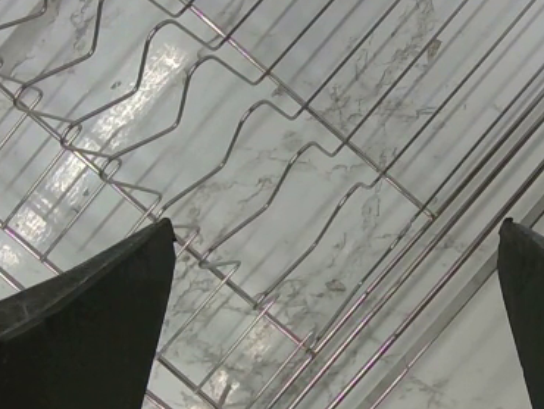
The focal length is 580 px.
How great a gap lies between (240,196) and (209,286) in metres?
0.06

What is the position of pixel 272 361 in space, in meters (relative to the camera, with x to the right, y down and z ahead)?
(0.002, 0.099, 0.378)

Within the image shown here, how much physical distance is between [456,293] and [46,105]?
0.28 metres

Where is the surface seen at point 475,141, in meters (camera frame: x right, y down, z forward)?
(0.129, -0.039, 0.351)

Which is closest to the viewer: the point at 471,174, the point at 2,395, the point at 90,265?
the point at 2,395

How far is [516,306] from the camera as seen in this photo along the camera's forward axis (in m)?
0.13

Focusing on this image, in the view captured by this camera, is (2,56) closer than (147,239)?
No

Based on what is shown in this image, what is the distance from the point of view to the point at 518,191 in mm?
353

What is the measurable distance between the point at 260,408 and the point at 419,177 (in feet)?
0.59

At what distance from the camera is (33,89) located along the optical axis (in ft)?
1.23

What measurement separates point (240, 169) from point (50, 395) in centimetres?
27.8

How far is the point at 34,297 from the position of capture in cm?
10.4

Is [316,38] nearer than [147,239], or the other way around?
[147,239]

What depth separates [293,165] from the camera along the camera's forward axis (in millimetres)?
363

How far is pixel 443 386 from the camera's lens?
1.211 feet

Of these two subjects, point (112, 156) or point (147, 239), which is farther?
point (112, 156)

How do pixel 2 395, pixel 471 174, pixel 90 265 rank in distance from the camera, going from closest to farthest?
pixel 2 395 → pixel 90 265 → pixel 471 174

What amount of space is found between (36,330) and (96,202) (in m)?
0.30

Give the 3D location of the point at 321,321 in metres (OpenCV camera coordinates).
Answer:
(0.032, 0.074, 0.372)

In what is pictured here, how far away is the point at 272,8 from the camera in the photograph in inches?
13.96

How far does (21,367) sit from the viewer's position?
8.6cm

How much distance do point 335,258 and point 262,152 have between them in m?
0.08

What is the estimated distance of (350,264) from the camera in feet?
1.20
